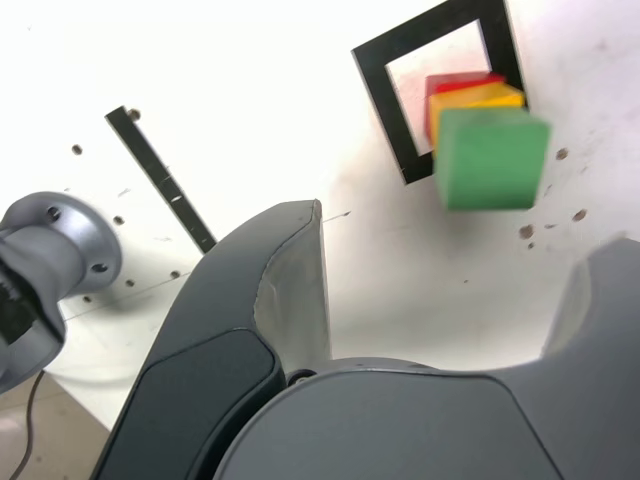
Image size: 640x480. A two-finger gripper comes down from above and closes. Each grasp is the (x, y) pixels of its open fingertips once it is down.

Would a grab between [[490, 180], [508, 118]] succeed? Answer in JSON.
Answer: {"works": false, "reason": "too_narrow"}

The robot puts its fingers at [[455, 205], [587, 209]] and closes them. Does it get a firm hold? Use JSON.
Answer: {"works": false, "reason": "finger_hits_object"}

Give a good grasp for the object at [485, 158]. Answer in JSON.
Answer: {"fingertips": [[411, 138], [550, 152]]}

